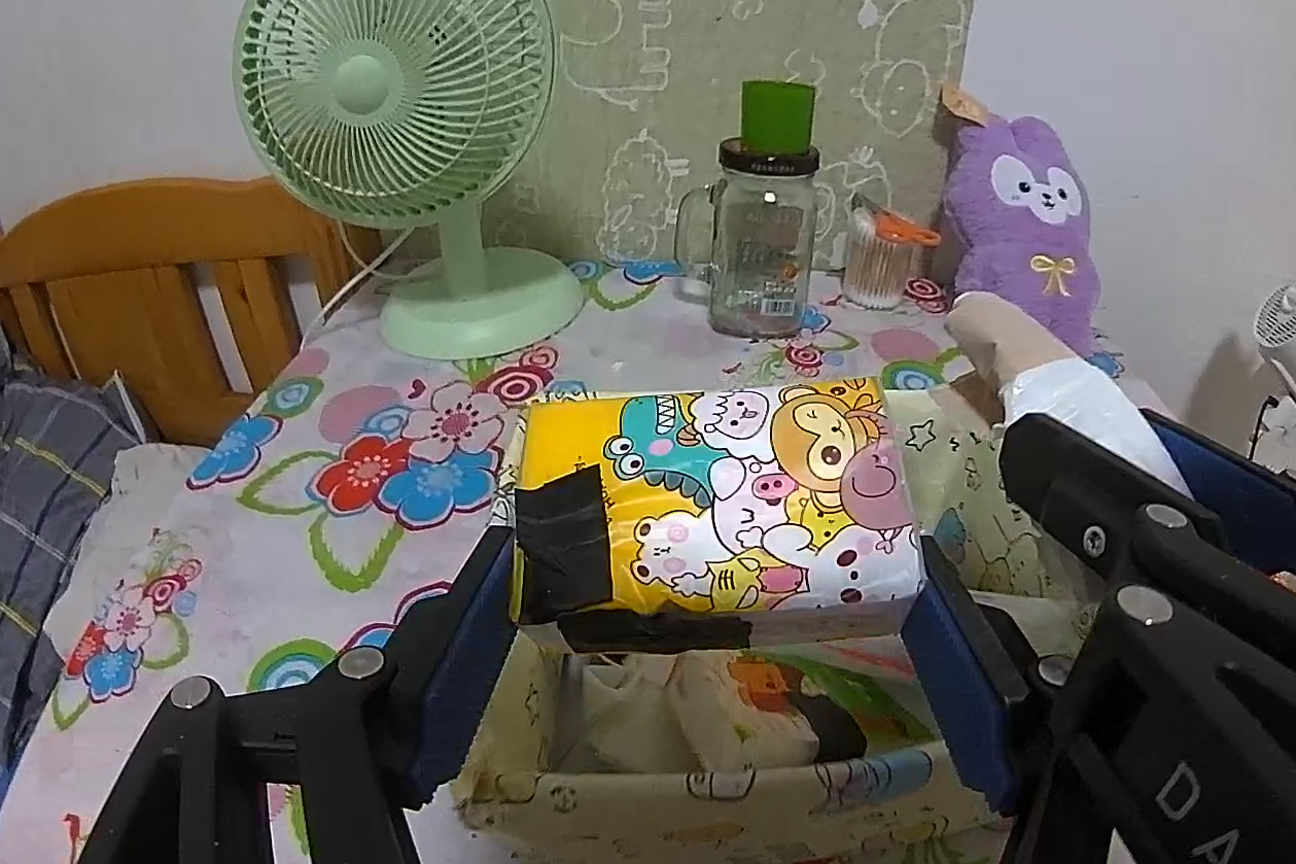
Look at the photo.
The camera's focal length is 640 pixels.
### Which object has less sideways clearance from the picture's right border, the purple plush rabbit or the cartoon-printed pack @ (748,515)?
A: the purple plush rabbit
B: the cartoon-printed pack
A

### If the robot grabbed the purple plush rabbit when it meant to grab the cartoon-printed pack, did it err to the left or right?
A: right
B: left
A

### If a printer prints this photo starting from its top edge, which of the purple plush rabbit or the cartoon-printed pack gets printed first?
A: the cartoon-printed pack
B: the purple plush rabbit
B

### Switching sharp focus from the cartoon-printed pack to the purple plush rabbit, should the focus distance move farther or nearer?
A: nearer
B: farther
B

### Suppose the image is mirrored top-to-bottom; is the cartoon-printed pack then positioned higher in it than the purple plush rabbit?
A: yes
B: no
A

